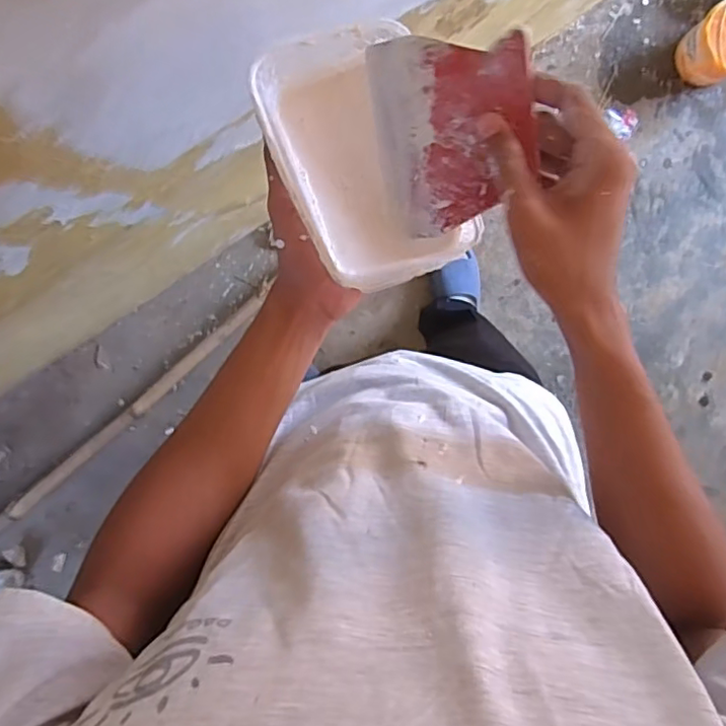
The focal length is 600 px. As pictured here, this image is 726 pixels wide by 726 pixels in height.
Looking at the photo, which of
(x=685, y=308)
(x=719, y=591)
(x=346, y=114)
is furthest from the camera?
(x=685, y=308)

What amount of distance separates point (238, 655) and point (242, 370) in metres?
0.218

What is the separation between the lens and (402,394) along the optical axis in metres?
0.495

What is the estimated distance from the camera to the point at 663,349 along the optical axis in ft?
5.008

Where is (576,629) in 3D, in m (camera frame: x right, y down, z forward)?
(0.097, 0.118, 0.274)

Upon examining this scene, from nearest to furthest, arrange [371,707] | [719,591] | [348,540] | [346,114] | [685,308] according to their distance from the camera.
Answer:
[371,707], [348,540], [719,591], [346,114], [685,308]

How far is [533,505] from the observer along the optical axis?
37.1cm

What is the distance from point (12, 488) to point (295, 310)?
1.529 metres

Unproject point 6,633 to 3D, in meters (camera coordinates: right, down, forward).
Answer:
(-0.179, 0.134, 0.329)

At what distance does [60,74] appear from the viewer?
399 mm

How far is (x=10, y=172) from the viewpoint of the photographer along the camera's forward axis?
19.27 inches

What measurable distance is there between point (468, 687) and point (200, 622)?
123 millimetres

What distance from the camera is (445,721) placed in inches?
8.76

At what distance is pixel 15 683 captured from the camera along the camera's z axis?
301 millimetres

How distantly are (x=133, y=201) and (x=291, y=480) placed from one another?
1.557ft

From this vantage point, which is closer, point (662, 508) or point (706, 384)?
point (662, 508)

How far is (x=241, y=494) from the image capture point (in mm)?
452

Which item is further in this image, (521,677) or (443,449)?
(443,449)

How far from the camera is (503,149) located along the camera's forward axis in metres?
0.327

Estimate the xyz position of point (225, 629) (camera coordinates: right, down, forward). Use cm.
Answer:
(-5.9, 11.4, 27.7)

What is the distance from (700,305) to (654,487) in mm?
1345

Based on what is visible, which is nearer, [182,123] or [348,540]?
[348,540]

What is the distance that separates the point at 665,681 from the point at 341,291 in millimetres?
309
